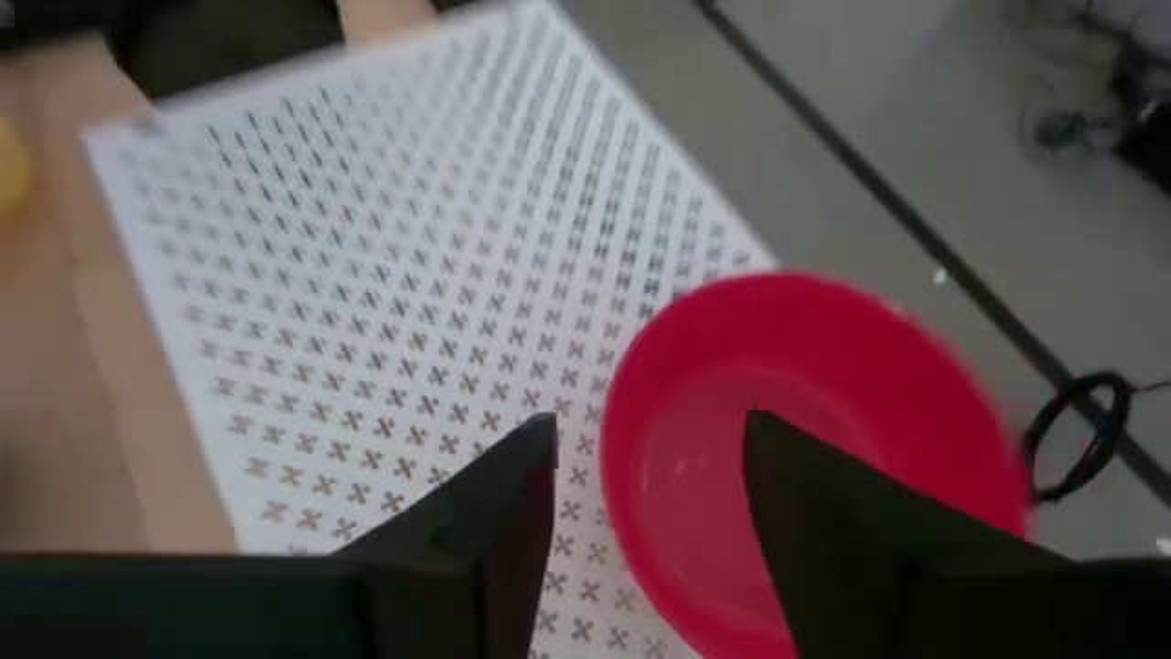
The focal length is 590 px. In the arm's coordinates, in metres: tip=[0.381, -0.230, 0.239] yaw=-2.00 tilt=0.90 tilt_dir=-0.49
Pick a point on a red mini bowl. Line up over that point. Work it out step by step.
Red mini bowl: pixel (782, 345)
Going straight down, the gripper lands at: (600, 541)
Offset right in the picture ≈ 0.063 m
Offset up in the picture ≈ 0.064 m
Picture right, in the arm's axes = (cos(yaw), sin(yaw)) = (cos(-2.00), sin(-2.00)) = (-0.416, -0.909)
Picture up, in the arm's axes = (-sin(yaw), cos(yaw)) = (0.909, -0.416)
Move = offset right × picture right + offset up × picture up = 0.063 × (-0.416, -0.909) + 0.064 × (0.909, -0.416) = (0.032, -0.084) m
Goal = tip + move = (0.381, -0.230) + (0.032, -0.084) = (0.413, -0.314) m
Distance to move = √(0.032² + (-0.084)²) = 0.090 m
Lined up already (within 0.02 m)? 0.090 ≥ 0.02, so no
